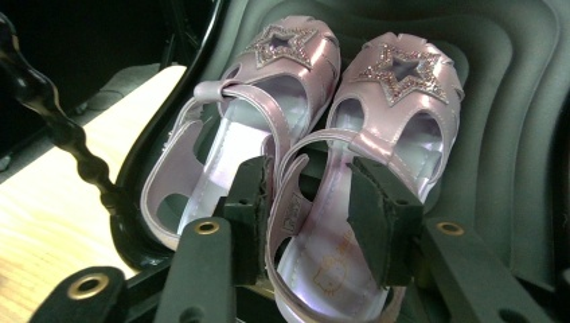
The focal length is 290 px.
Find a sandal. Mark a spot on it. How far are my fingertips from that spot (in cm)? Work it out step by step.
Where the fingertips would meet: at (307, 178), depth: about 11.2 cm
Sandal: at (269, 84), depth: about 18.8 cm
Forward = object depth - fingertip depth = 18.8 - 11.2 = 7.6 cm
Right of the fingertips: about -1.8 cm
Down from the fingertips: about -5.6 cm
Distance = sqrt(forward^2 + right^2 + down^2) = sqrt(7.6^2 + (-1.8)^2 + (-5.6)^2) = 9.6 cm
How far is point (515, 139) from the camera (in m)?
0.170
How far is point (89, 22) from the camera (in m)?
1.250
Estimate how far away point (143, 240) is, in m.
0.193
